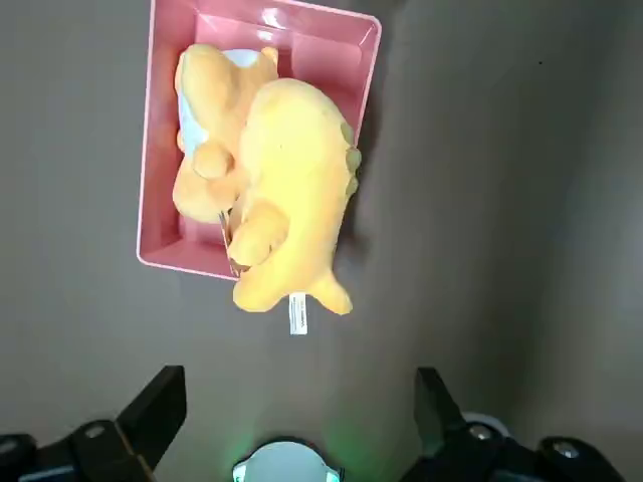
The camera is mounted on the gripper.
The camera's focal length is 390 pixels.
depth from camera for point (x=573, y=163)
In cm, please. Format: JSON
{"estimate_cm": 54.2}
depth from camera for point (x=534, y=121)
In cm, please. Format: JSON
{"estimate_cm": 52.7}
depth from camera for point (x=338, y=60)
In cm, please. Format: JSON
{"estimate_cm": 50.7}
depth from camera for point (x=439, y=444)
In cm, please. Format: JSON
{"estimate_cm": 10.5}
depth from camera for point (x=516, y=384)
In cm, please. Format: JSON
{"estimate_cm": 64.2}
